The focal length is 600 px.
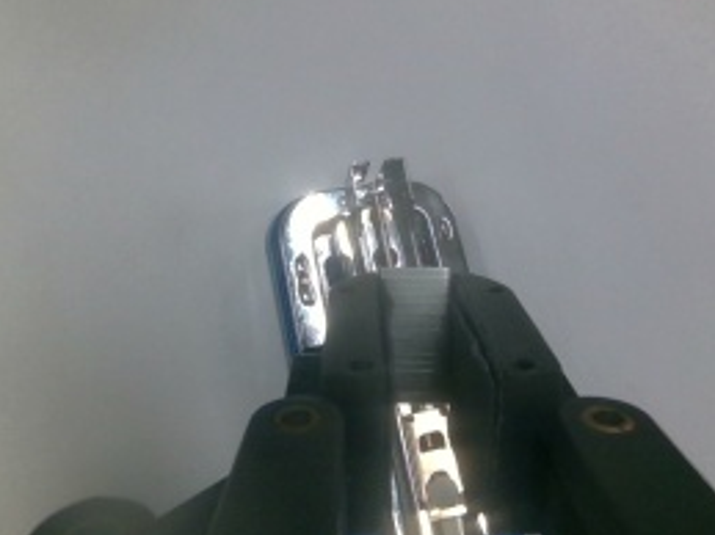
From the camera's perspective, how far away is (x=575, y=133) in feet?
0.694

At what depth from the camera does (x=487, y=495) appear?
7.8 centimetres

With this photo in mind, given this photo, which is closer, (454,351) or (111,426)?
(454,351)

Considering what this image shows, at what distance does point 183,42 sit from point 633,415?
18.6cm

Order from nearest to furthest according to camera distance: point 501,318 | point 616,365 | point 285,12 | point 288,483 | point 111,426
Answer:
point 288,483, point 501,318, point 111,426, point 616,365, point 285,12

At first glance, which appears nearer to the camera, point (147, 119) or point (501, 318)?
point (501, 318)

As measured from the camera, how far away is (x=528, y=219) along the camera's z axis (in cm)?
19.9

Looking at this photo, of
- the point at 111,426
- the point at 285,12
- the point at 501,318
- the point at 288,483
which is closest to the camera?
the point at 288,483

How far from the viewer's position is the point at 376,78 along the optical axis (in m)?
0.208

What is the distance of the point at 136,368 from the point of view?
0.556ft

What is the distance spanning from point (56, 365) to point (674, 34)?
0.805 feet

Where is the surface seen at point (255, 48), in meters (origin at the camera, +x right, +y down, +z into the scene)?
(-0.035, -0.075, 0.206)

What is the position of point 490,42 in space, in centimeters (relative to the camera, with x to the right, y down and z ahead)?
(4.8, -8.1, 21.9)

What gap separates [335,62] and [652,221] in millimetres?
122

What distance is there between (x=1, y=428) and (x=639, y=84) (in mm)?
237

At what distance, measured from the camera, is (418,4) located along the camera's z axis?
0.722 feet

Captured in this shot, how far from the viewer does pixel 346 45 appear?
211mm

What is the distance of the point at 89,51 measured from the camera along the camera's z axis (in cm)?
19.8

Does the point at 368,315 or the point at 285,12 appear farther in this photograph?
the point at 285,12

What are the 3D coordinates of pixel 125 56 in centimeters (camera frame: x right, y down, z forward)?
(-7.6, -6.9, 19.9)

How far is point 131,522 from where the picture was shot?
0.197 feet
